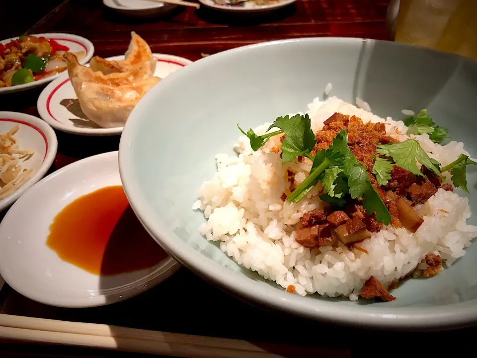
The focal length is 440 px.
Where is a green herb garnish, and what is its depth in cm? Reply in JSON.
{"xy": [342, 179], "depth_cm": 22.7}
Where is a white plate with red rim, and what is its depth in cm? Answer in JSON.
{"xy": [69, 107], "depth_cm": 39.3}
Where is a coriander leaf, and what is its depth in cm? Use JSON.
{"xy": [408, 156], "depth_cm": 24.0}
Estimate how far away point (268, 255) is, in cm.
22.8
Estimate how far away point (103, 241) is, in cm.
29.3
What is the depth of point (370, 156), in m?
0.243
